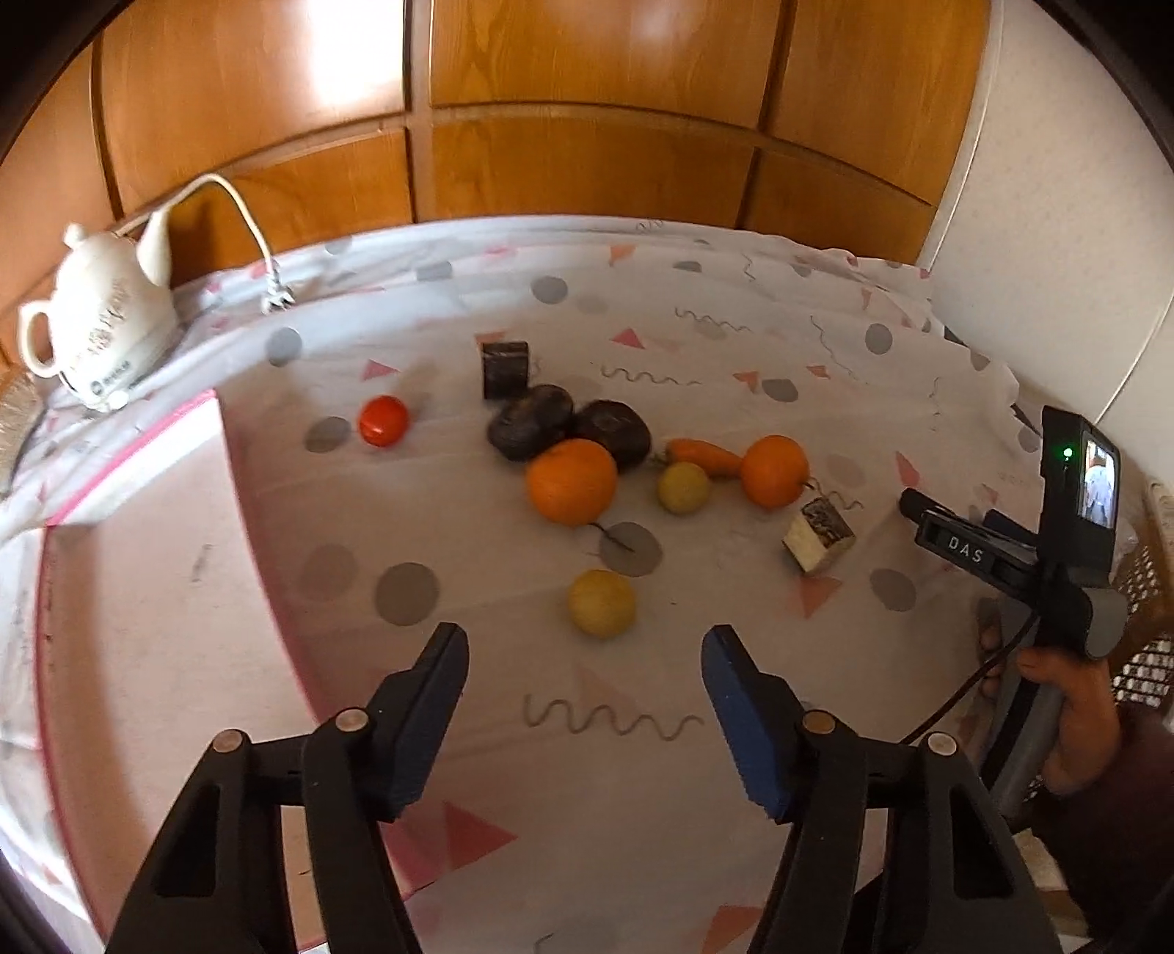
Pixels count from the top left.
Determine whether the bigger orange fruit seen at (x=572, y=478) is narrower than 1.9 centimetres. True or false? False.
Which is closer: the red fruit seen at (x=385, y=419), the small round yellow-beige fruit seen at (x=601, y=601)? The small round yellow-beige fruit.
Could you tell me the width of the small round yellow-beige fruit seen at (x=601, y=601), in cm? A rough figure will do. 3 centimetres.
